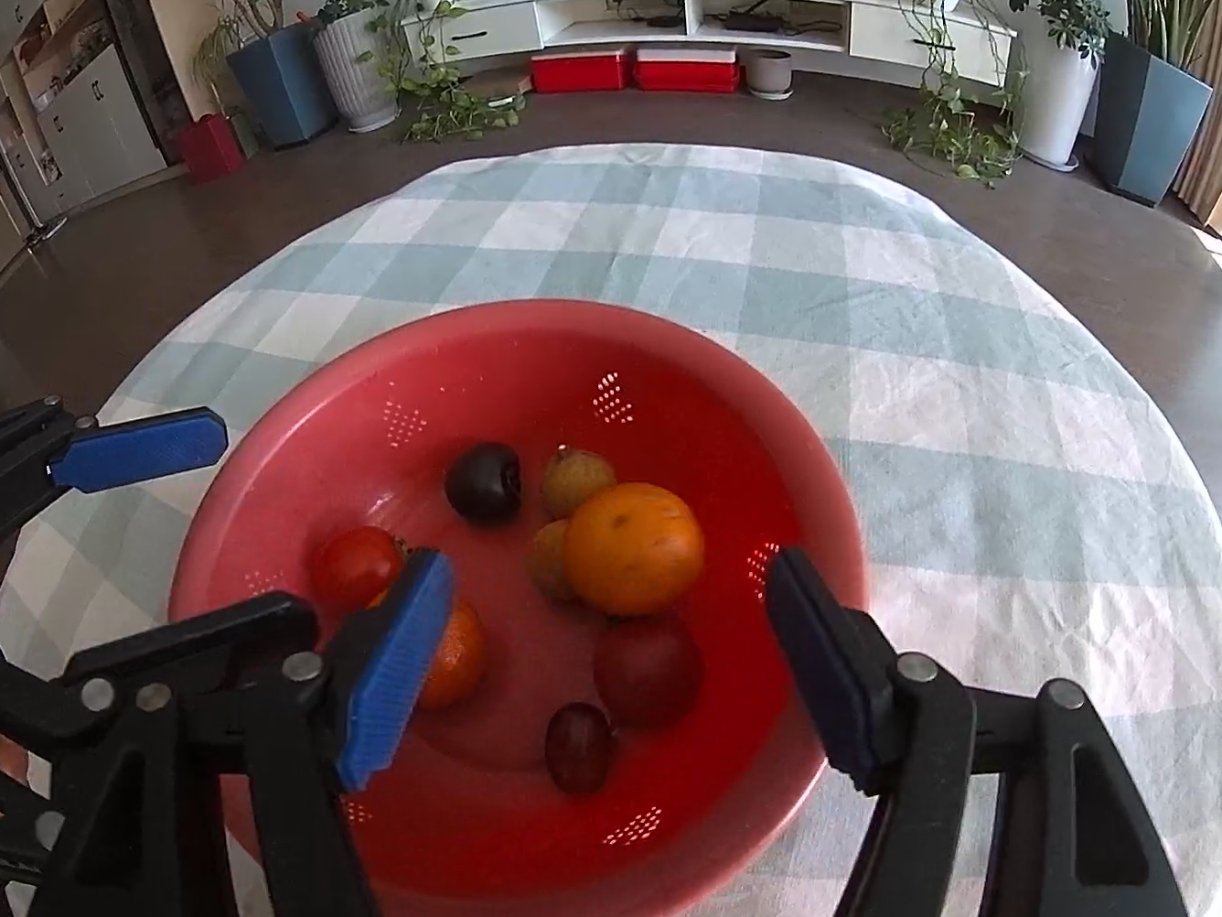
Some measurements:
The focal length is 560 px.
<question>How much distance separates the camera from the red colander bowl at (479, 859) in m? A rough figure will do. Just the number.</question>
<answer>0.10</answer>
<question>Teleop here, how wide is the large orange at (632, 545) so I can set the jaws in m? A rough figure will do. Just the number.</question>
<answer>0.04</answer>
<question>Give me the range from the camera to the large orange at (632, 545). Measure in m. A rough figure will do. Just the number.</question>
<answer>0.15</answer>
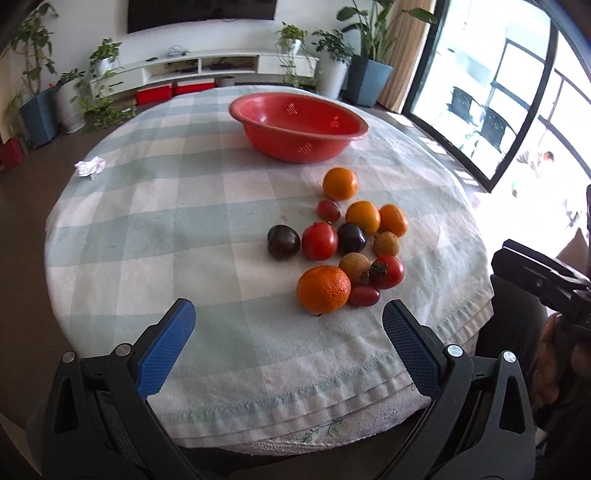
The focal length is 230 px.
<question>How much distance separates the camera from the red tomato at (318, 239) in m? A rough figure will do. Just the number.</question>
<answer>0.19</answer>
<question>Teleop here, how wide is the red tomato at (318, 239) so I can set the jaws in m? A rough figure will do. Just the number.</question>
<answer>0.03</answer>
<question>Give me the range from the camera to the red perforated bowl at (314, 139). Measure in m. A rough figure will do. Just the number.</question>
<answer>0.23</answer>
